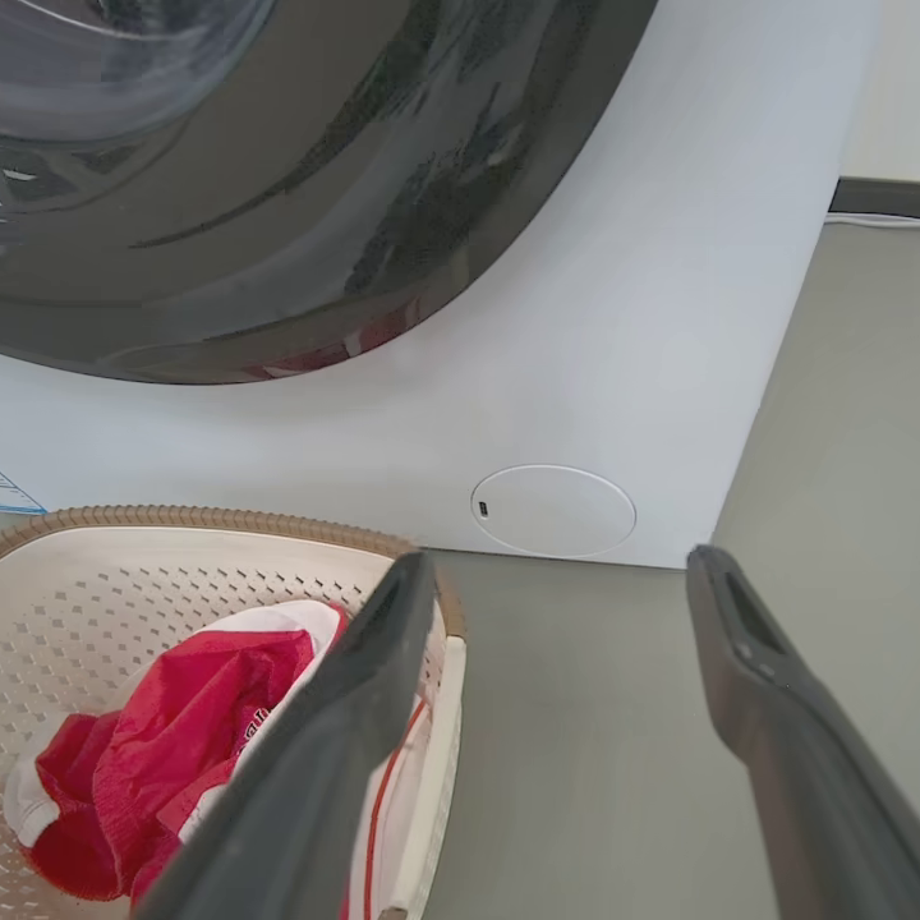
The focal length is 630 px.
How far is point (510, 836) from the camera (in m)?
0.372
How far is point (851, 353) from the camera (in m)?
0.579
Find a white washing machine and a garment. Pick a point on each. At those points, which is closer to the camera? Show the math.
White washing machine: pixel (337, 260), depth ≈ 21.5 cm
Garment: pixel (122, 774), depth ≈ 30.8 cm
Depths: 21.5 < 30.8
Closer: white washing machine
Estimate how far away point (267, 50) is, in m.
0.170
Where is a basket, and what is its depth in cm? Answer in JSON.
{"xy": [93, 585], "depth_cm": 35.8}
